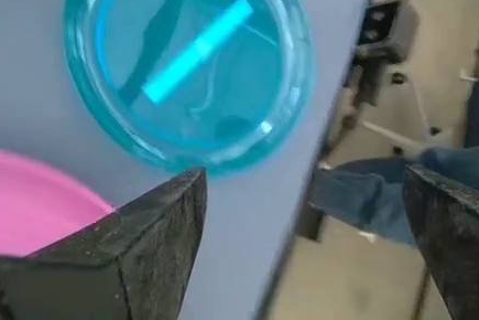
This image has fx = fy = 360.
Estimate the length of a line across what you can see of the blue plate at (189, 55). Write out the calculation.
Physical size ~ 15.8 cm
Opposite edges: (66, 46), (310, 49)
Size in the image = sqrt((310 - 66)**2 + (49 - 46)**2) = 244 px
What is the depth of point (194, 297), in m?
0.210
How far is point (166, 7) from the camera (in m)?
0.205
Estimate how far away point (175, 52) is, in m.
0.207
